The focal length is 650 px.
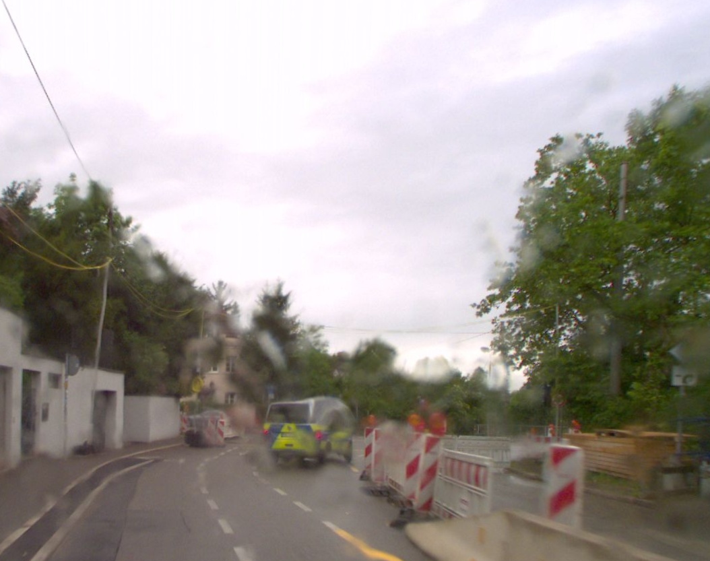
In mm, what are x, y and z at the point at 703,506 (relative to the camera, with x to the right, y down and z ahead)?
(5577, 3820, 12520)

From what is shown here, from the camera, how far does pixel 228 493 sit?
1142 centimetres

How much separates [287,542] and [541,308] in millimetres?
22833

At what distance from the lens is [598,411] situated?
996 inches

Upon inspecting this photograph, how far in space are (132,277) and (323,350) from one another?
1995 inches

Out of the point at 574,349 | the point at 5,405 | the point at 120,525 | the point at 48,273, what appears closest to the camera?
the point at 120,525

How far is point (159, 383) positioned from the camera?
28181 millimetres

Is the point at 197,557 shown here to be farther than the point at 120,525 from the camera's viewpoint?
No

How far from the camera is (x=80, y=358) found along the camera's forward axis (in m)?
19.5

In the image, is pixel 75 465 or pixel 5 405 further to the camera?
pixel 75 465

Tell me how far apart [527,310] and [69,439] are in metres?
21.9

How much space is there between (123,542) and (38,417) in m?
9.76

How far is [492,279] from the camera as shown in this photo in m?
36.9

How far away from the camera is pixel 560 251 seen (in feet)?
84.6

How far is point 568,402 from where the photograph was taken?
102ft

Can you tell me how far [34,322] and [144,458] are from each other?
5573 mm

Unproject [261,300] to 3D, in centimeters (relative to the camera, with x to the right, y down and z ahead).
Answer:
(-788, 143, 5553)

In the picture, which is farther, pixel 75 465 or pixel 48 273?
pixel 48 273

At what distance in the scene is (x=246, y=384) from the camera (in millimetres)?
56151

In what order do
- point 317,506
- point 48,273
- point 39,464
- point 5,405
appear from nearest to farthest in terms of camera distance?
1. point 317,506
2. point 5,405
3. point 39,464
4. point 48,273

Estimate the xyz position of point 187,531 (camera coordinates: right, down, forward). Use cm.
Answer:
(-203, 307, 767)

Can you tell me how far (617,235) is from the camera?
2270cm

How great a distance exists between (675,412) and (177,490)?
18.2 meters
